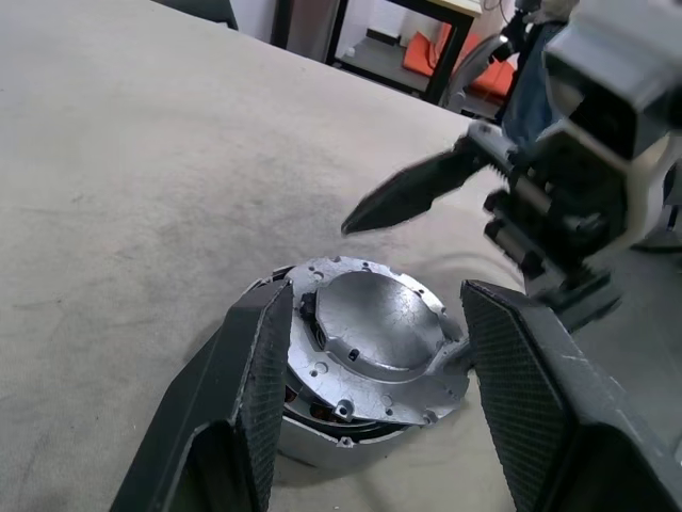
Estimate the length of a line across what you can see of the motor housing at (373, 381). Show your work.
True span ≈ 8.3 cm
Endpoints: (369, 261), (376, 457)
Apparent span = √((376 - 369)² + (457 - 261)²) = 196 px
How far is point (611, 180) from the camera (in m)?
0.162
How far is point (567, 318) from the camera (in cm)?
16.1
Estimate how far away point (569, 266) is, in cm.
17.2
